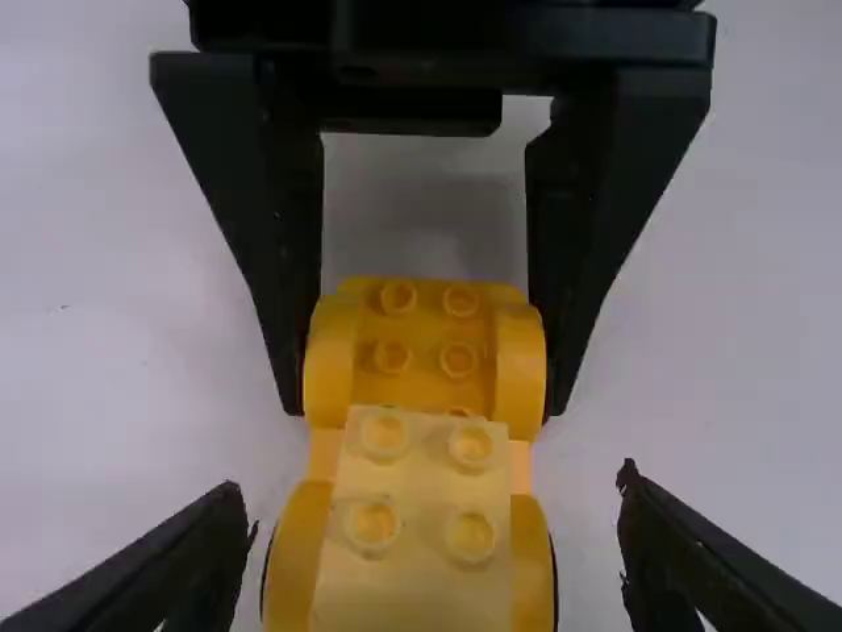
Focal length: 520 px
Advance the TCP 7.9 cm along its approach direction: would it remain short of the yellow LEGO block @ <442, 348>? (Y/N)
N

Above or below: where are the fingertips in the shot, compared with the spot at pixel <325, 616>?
Above

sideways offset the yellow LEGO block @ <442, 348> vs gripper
Right by 0.2 cm

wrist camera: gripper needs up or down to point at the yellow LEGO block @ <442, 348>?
Up

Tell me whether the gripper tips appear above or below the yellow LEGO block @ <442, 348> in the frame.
Below

